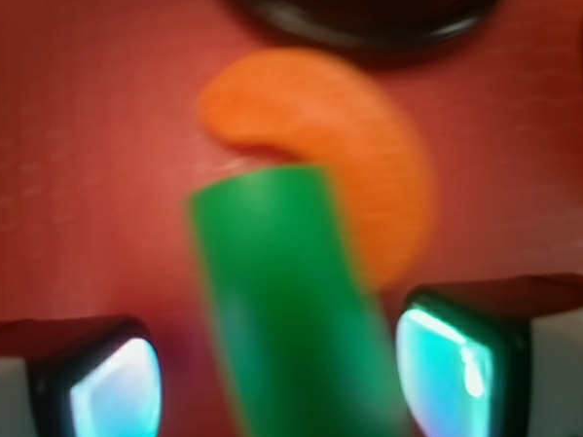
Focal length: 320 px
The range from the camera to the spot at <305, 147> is 3.4 inches.
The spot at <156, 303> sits 3.5 inches from the camera.
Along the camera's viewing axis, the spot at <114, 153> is 3.7 inches out.
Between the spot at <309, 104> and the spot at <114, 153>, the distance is 2.3 inches.
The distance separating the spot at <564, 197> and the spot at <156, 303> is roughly 5.0 inches.
